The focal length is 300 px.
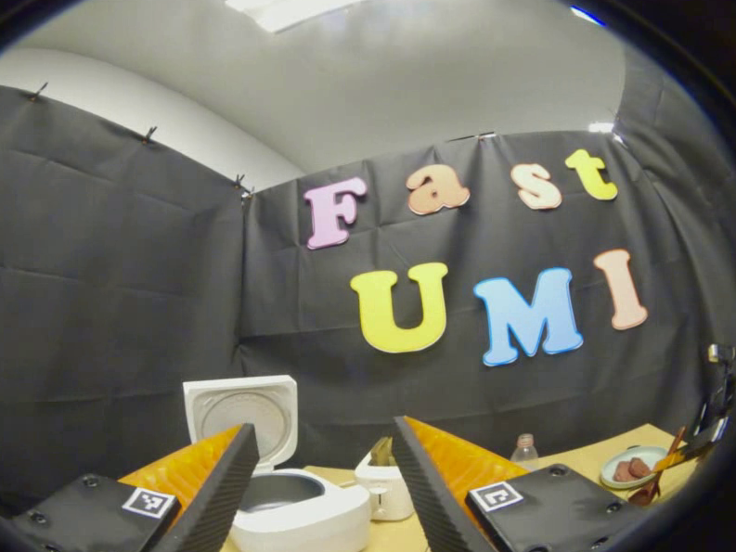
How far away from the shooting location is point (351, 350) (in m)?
1.03

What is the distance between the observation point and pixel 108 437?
501 mm

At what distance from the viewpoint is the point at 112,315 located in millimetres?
666

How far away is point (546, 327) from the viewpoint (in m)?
0.85

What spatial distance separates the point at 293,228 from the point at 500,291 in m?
0.93

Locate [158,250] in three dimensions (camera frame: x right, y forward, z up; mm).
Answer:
(-776, 907, 122)

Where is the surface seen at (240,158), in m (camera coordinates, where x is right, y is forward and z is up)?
(-1.141, 2.410, 1.292)

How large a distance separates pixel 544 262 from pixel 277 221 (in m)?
1.17

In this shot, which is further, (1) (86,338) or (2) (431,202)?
(2) (431,202)

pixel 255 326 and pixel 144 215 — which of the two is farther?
pixel 255 326

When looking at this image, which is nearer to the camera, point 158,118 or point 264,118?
point 158,118

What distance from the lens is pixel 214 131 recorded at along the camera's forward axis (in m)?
2.12

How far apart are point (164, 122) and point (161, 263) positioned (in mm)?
1645

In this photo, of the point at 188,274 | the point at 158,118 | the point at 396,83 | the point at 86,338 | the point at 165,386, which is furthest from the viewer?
the point at 396,83

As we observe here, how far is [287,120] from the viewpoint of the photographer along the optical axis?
248.0cm

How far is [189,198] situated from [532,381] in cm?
158.3

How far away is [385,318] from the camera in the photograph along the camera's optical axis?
3.361 ft

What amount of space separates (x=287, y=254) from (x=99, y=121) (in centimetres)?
109.5

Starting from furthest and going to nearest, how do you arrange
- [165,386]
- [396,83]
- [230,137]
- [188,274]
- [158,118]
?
[230,137] > [396,83] > [158,118] > [188,274] > [165,386]

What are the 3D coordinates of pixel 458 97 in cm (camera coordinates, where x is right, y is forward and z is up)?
(87.6, 211.4, 178.9)

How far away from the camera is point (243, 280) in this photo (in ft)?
4.25

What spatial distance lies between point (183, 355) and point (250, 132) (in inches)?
106.86

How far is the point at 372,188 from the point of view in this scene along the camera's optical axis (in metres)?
1.25
